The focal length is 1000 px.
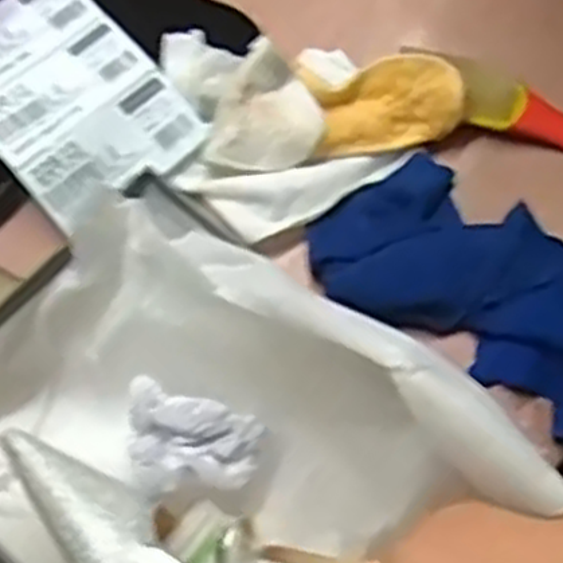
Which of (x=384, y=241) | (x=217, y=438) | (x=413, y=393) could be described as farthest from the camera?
(x=384, y=241)

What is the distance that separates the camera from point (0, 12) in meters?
0.606

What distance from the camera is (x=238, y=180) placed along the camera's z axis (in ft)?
1.886

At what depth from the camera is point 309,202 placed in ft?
1.892

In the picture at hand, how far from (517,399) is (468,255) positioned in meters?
0.081

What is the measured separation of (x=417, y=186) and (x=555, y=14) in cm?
14.9

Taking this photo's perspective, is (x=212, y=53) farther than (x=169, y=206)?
Yes

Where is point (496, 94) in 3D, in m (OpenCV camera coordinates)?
(0.125, -0.108, 0.587)

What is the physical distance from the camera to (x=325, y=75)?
1.980 ft

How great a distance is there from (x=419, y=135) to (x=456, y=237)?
0.068m

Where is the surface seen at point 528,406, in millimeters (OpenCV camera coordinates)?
(130, 66, 525)

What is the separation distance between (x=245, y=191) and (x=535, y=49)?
20.2 centimetres

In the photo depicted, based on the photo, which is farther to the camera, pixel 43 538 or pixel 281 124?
pixel 281 124

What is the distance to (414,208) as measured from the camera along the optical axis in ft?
1.838

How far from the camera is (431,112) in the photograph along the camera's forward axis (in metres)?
0.582

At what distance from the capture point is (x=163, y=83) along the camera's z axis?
0.579m

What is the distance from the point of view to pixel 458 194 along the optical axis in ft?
1.909

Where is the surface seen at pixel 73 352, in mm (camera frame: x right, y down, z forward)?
(-106, 36, 506)

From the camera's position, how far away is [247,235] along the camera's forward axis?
572 mm

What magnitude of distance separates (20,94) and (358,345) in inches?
10.98

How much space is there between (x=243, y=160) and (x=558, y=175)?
182 millimetres

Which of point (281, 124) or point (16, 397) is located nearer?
point (16, 397)

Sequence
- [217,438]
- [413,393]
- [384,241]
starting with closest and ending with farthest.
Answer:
[413,393]
[217,438]
[384,241]
